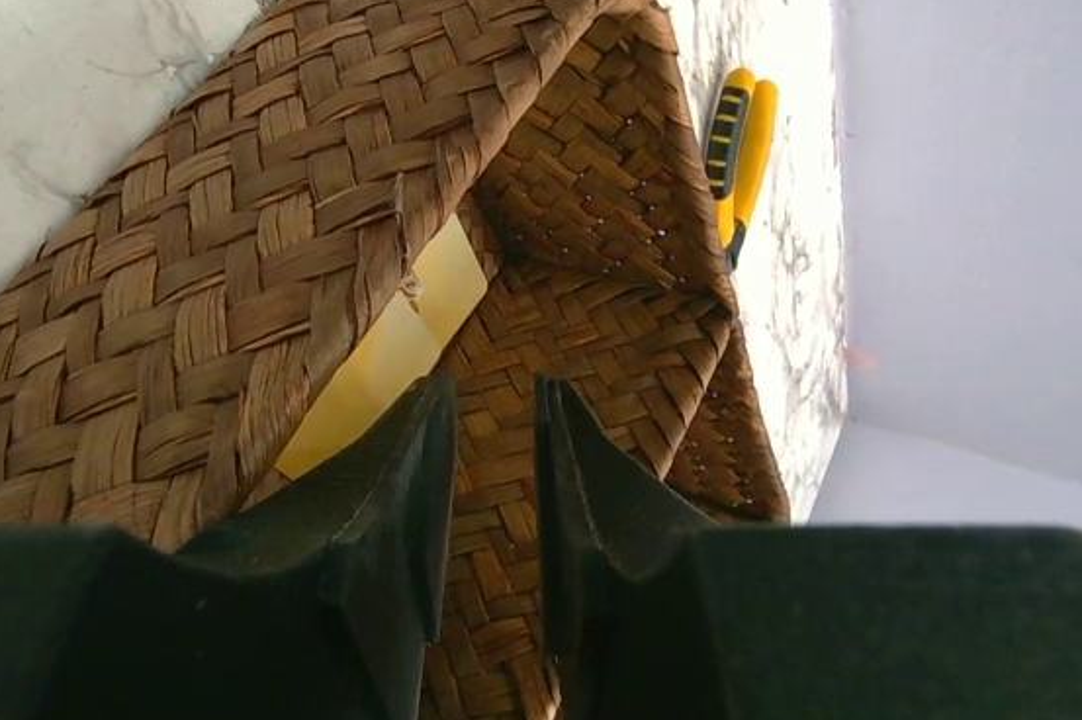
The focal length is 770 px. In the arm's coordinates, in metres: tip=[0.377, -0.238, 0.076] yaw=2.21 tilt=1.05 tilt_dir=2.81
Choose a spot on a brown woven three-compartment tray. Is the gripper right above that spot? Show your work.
Brown woven three-compartment tray: pixel (132, 388)
Going straight down, the gripper lands at: (287, 309)
Offset right in the picture: about -0.063 m
Offset up in the picture: about 0.023 m, after correcting for the viewing angle (in raw pixels, the point is below the landing spot)
Picture right, in the arm's axes = (cos(yaw), sin(yaw)) = (cos(2.21), sin(2.21)) = (-0.597, 0.803)
Picture up, in the arm's axes = (-sin(yaw), cos(yaw)) = (-0.803, -0.597)
Move = offset right * picture right + offset up * picture up = -0.063 * (-0.597, 0.803) + 0.023 * (-0.803, -0.597) = (0.019, -0.064) m
Goal = tip + move = (0.377, -0.238) + (0.019, -0.064) = (0.396, -0.302) m
Distance to move = sqrt(0.019^2 + (-0.064)^2) = 0.067 m
Lined up (within 0.02 m)? 0.067 >= 0.02, so no
